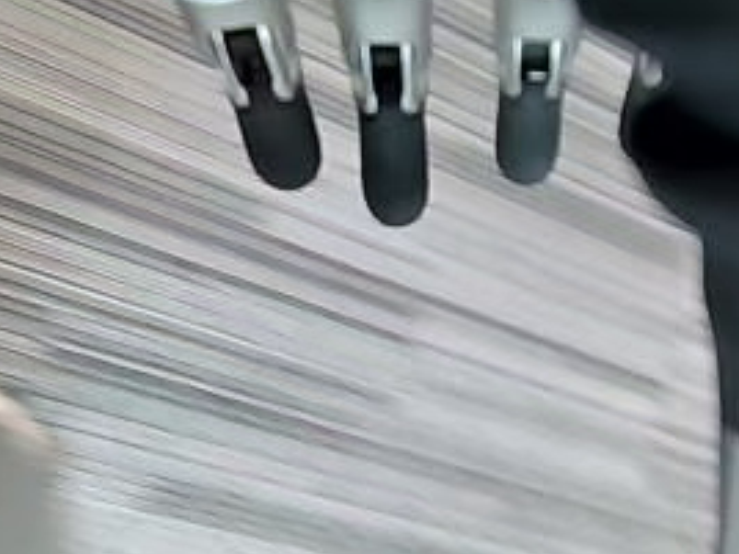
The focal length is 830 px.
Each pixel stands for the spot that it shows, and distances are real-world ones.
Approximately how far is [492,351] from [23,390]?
31.7 cm

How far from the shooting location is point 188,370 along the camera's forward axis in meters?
0.56

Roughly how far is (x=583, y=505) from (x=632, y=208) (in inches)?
9.98

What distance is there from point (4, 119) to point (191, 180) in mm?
110

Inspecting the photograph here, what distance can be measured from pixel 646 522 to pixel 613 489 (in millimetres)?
43

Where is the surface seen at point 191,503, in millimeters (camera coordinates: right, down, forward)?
(-113, 146, 547)

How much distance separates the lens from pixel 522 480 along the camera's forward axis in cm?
62.6

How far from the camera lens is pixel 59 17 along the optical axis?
0.57m

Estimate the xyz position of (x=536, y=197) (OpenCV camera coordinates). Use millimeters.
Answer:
(134, -64, 666)

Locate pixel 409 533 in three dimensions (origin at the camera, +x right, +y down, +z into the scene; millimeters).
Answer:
(29, 185, 591)

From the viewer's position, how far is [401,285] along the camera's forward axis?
0.62m

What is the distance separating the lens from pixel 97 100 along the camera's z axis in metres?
0.57

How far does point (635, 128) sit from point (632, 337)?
0.65 m

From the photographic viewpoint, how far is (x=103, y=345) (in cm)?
54.6

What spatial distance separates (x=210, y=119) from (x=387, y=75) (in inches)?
18.35

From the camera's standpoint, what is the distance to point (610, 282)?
67.8cm

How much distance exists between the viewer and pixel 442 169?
64.3 cm

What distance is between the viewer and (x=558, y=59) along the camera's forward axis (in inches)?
5.75
